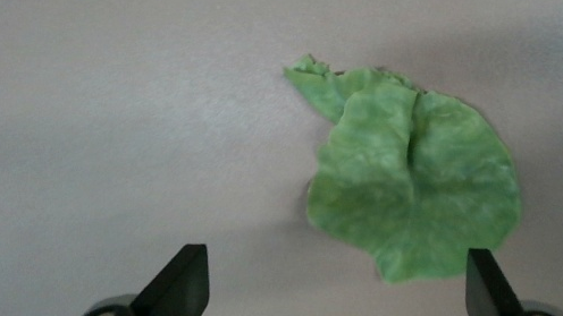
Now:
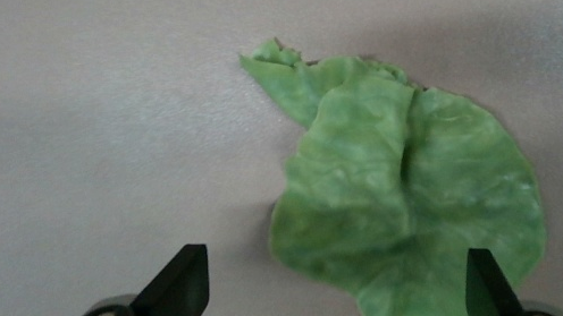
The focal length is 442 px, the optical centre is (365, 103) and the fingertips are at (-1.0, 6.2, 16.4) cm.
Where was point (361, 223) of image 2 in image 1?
[377, 195]
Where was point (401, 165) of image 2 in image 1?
[407, 150]
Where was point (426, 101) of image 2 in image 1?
[426, 101]
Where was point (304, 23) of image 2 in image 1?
[332, 42]
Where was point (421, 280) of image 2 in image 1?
[424, 239]
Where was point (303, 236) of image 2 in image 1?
[333, 206]
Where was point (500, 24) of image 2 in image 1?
[483, 41]
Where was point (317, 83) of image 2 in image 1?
[343, 88]
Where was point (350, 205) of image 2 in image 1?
[368, 181]
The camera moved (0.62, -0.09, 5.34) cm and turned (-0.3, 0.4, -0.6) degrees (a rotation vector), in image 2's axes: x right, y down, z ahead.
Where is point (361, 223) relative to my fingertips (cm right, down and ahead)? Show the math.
In image 1: (377, 195)
Lens distortion: small
With the camera's turn undone = (377, 195) rotated by (0.3, -0.4, 0.6) degrees = (373, 193)
Disparity in y = 193 − 223 = -30 px
Pixels from centre = 193 − 103 = 90 px
Depth = (focal length × move down − pixels from centre × move ahead) ÷ disparity = (442 × (-0.09) − 90 × 5.34) ÷ (-30) = (-39.78 − 480.6) ÷ (-30) = -520.38 ÷ (-30) = 17.3 cm
Right of the camera = (x − centre x) × depth ÷ focal length = (361 − 365) × 17.3 ÷ 442 = -0.2 cm
Down from the camera = (y − centre y) × depth ÷ focal length = (223 − 103) × 17.3 ÷ 442 = 4.7 cm
Offset = (right, down, depth) − fingertips = (-0.2, 4.7, 17.3) − (-1.0, 6.2, 16.4) = (0.8, -1.5, 0.9) cm
Between the fingers? maybe
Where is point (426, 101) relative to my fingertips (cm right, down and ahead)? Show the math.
In image 1: (426, 101)
Lens distortion: small
With the camera's turn undone = (426, 101) rotated by (0.3, -0.4, 0.6) degrees = (423, 99)
Disparity in x = 423 − 426 = -3 px, too small to triangulate
Estimated depth ≈ 17.7 cm
Right of the camera = (x − centre x) × depth ÷ focal length = (426 − 365) × 17.7 ÷ 442 = 2.4 cm
Down from the camera = (y − centre y) × depth ÷ focal length = (101 − 103) × 17.7 ÷ 442 = -0.1 cm
Offset = (right, down, depth) − fingertips = (2.4, -0.1, 17.7) − (-1.0, 6.2, 16.4) = (3.4, -6.3, 1.3) cm
Between the fingers? no
